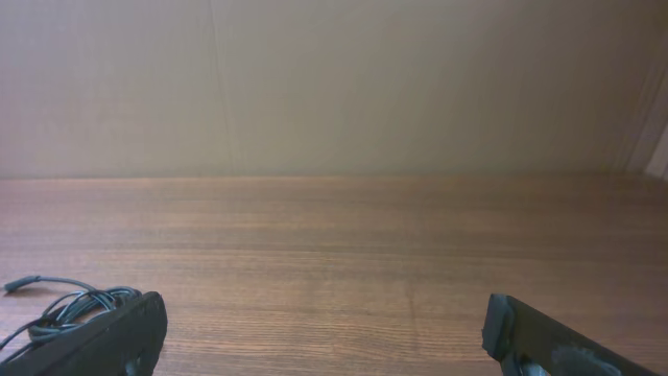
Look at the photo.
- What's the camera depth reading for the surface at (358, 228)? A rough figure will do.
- It's roughly 468 mm from the lens.
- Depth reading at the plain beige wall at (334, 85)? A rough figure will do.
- I'd say 574 mm.
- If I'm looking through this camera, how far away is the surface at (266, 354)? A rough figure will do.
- About 293 mm.
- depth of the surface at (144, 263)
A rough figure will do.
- It's roughly 411 mm from the lens.
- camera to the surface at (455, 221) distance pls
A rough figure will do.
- About 473 mm from the camera.
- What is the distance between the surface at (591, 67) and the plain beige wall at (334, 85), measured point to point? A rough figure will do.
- The distance is about 417 mm.
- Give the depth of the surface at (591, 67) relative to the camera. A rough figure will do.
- It's 542 mm away.
